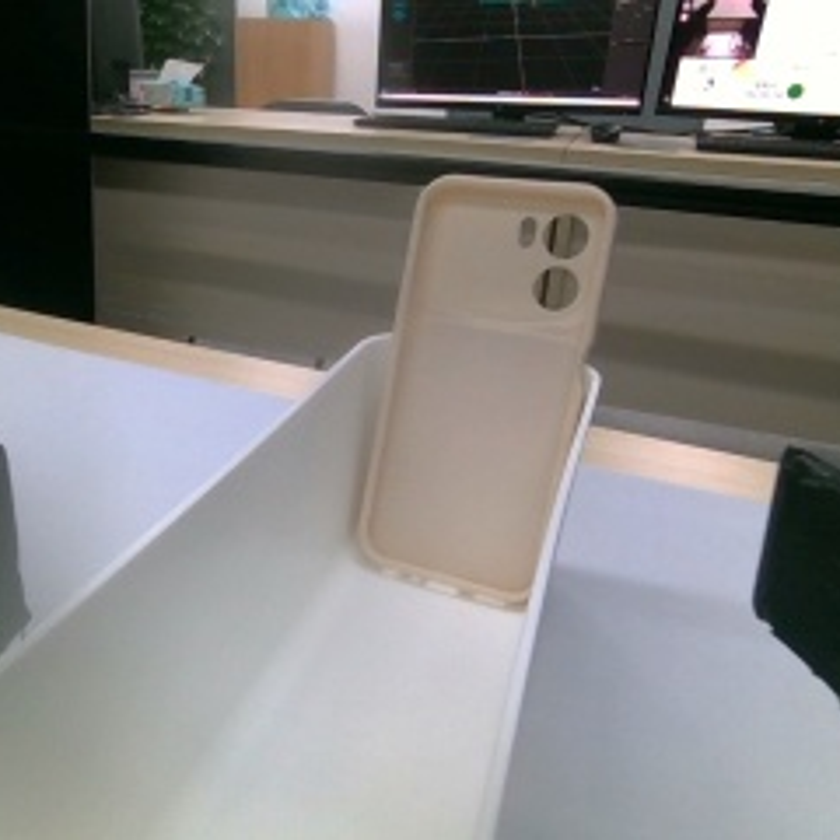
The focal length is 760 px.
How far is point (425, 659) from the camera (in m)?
0.290
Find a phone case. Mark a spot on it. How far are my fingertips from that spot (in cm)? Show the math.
Where the fingertips would meet: pixel (377, 462), depth ≈ 11.2 cm
Phone case: pixel (484, 397), depth ≈ 31.8 cm
Forward = object depth − fingertip depth = 31.8 − 11.2 = 20.6 cm
Right of the fingertips ≈ 6.1 cm
Down from the fingertips ≈ -1.5 cm
Total distance = √(forward² + right² + down²) = √(20.6² + 6.1² + (-1.5)²) = 21.5 cm
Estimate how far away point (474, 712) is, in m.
0.267
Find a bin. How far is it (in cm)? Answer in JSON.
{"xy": [278, 666], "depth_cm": 27.9}
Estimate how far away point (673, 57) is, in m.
1.512
